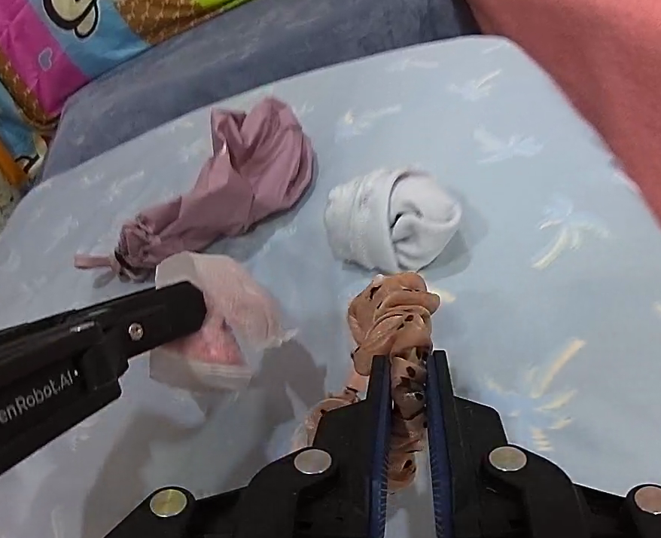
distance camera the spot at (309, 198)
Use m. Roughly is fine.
The camera is 0.30 m from the spot at (309, 198).
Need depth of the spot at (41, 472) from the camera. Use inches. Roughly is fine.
I'd say 9 in.
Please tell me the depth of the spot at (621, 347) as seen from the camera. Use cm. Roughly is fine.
I'd say 16 cm.
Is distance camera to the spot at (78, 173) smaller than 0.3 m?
no
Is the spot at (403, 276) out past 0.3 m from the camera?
no
